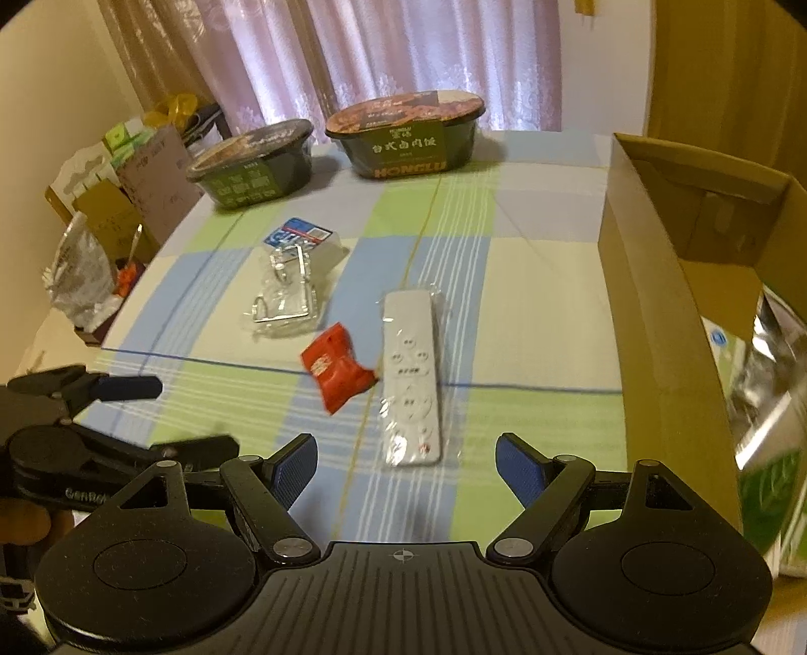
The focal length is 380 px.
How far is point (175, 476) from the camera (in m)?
0.07
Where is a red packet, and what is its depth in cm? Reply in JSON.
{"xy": [340, 376], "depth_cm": 28.9}
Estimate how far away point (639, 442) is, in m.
0.20
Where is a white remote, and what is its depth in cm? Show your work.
Pixel: (410, 412)
Opposite edges: (383, 379), (435, 375)
Size in pixels = sqrt((435 - 383)^2 + (379 - 375)^2) = 52 px
True size ≈ 3.9 cm
Distance from the camera = focal length * true size / size in pixels = 380 * 3.9 / 52 = 28.5 cm
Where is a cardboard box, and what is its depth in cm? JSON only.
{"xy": [699, 228], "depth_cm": 26.9}
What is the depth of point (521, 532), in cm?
6.1
